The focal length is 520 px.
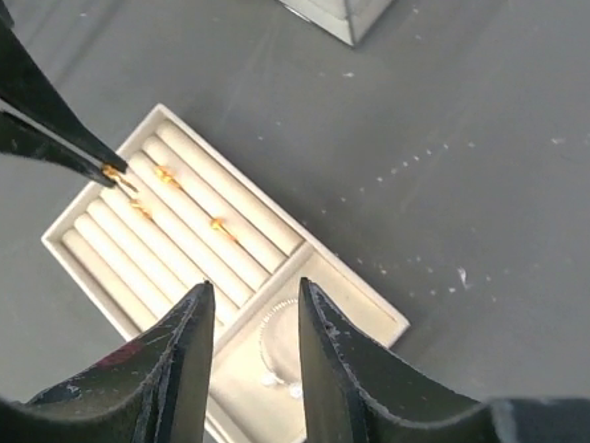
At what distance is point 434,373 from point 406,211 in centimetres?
10.4

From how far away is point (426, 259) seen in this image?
1.114 ft

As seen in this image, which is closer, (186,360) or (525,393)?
(186,360)

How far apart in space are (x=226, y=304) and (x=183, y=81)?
0.584ft

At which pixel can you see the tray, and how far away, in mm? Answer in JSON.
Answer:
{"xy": [84, 248], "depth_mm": 374}

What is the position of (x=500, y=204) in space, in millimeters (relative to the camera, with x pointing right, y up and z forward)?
(131, 11, 337)

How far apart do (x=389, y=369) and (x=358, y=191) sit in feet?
0.900

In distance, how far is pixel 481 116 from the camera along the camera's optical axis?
1.150 ft

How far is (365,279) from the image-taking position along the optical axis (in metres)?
0.345

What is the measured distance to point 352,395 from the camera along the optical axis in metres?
0.074

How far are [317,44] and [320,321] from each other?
313 millimetres

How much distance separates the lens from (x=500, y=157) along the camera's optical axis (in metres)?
0.343

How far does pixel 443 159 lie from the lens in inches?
13.77

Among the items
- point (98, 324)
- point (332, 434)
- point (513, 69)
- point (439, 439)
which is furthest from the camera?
point (98, 324)

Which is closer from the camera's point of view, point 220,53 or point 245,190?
point 245,190

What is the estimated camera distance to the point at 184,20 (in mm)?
411

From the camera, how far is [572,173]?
33.3 centimetres

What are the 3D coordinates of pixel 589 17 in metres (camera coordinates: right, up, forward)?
(0.194, 0.134, 0.350)
